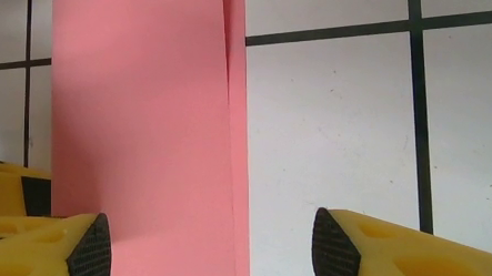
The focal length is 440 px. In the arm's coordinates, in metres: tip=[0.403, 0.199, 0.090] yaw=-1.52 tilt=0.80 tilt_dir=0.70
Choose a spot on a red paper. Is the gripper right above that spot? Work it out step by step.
Red paper: pixel (147, 138)
Going straight down, the gripper lands at: (322, 192)
Offset right in the image ≈ -0.073 m
Offset up in the image ≈ 0.021 m
Image right, in the arm's axes = (cos(yaw), sin(yaw)) = (cos(-1.52), sin(-1.52)) = (0.051, -0.999)
Image up, in the arm's axes = (-sin(yaw), cos(yaw)) = (0.999, 0.051)
Move = offset right * image right + offset up * image up = -0.073 * (0.051, -0.999) + 0.021 * (0.999, 0.051) = (0.017, 0.074) m
Goal = tip + move = (0.403, 0.199) + (0.017, 0.074) = (0.420, 0.273) m
Length of the move = sqrt(0.017^2 + 0.074^2) = 0.076 m
Lined up (within 0.02 m)? 0.076 >= 0.02, so no
